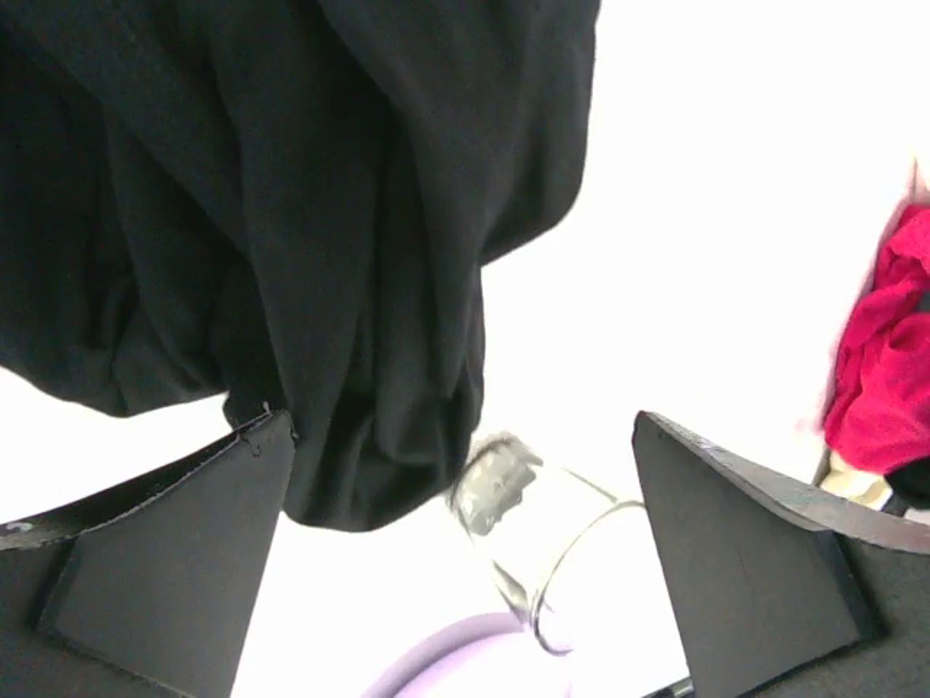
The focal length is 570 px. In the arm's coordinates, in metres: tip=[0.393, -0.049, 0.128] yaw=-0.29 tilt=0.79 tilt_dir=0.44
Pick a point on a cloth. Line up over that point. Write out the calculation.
Cloth: at (292, 218)
Where the gripper would land: (406, 386)
Error right in the image ≈ -0.027 m
Error up in the image ≈ 0.051 m
Image right, in the arm's axes = (cos(yaw), sin(yaw)) = (cos(-0.29), sin(-0.29)) = (0.958, -0.286)
Image up, in the arm's axes = (-sin(yaw), cos(yaw)) = (0.286, 0.958)
Move = error right × image right + error up × image up = -0.027 × (0.958, -0.286) + 0.051 × (0.286, 0.958) = (-0.011, 0.057) m
New position = tip + move = (0.393, -0.049) + (-0.011, 0.057) = (0.382, 0.008) m
Distance to move = √((-0.011)² + 0.057²) = 0.058 m
Lined up before moving (within 0.02 m)? 0.058 ≥ 0.02, so no
